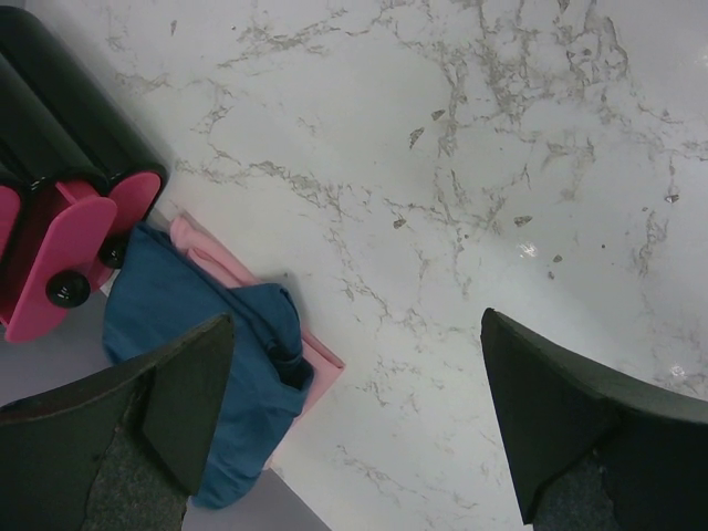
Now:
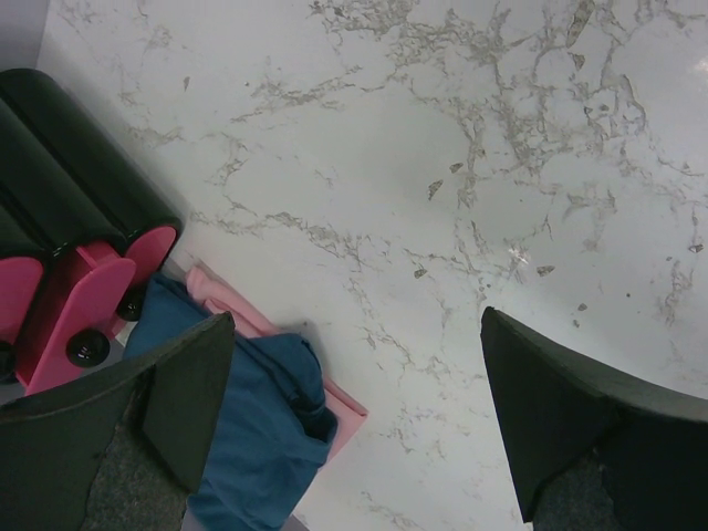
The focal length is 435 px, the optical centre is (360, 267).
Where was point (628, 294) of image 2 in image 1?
[603, 246]
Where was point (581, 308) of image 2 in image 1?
[556, 259]
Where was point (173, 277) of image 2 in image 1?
[157, 227]
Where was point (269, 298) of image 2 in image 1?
[251, 248]
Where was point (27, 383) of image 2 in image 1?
[7, 322]
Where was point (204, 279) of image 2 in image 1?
[187, 228]
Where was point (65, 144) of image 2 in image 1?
[50, 84]
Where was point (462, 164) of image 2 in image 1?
[444, 111]
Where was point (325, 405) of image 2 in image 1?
[302, 355]
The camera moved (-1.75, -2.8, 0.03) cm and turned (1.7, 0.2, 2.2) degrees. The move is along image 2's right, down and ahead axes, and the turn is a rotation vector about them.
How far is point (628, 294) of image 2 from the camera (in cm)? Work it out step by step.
In image 1: (603, 246)
Lens distortion: small
Without the rotation = (603, 246) rotated by (-1.7, -0.2, -2.2) degrees = (600, 250)
Parallax in y = 250 - 294 = -44 px
Pixels from centre = 250 - 267 = -17 px
Depth = (focal length * move down - pixels from centre * move ahead) / parallax = (435 * (-2.8) - (-17) * 0.03) / (-44) = (-1218 - (-0.51)) / (-44) = -1217.49 / (-44) = 27.7 cm
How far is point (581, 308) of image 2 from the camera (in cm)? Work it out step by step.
In image 1: (556, 259)
Lens distortion: small
Without the rotation = (556, 259) rotated by (-1.7, -0.2, -2.2) degrees = (554, 264)
Parallax in y = 264 - 308 = -44 px
Pixels from centre = 264 - 267 = -3 px
Depth = (focal length * move down - pixels from centre * move ahead) / parallax = (435 * (-2.8) - (-3) * 0.03) / (-44) = (-1218 - (-0.09)) / (-44) = -1217.91 / (-44) = 27.7 cm
